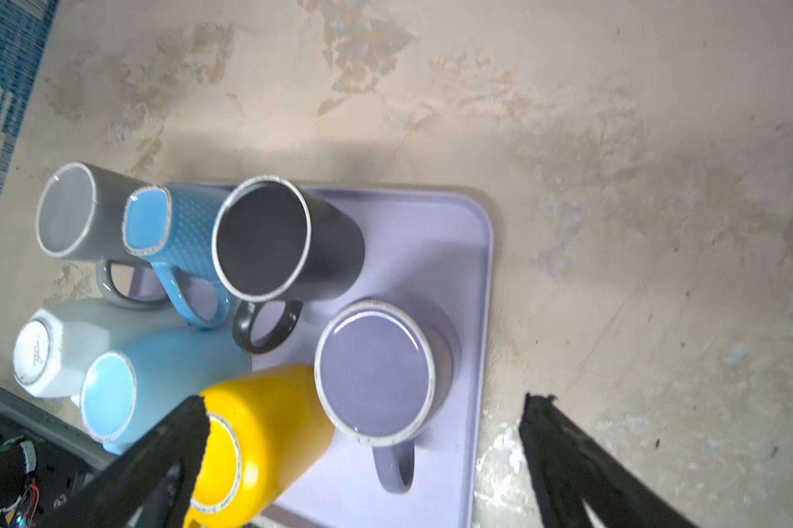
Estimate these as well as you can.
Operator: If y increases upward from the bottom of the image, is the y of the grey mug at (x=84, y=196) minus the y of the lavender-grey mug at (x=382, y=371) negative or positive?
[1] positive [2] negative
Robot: [1]
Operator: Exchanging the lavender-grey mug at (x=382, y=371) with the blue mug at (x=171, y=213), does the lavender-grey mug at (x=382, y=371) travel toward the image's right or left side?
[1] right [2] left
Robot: [2]
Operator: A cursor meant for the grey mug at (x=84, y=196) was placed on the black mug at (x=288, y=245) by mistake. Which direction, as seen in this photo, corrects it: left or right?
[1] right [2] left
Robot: [2]
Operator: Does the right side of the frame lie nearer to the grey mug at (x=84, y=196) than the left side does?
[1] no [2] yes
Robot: [1]
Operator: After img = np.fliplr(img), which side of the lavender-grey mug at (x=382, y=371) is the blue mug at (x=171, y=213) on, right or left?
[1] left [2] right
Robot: [2]
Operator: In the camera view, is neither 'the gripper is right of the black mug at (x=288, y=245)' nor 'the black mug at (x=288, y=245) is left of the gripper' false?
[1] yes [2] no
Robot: [1]
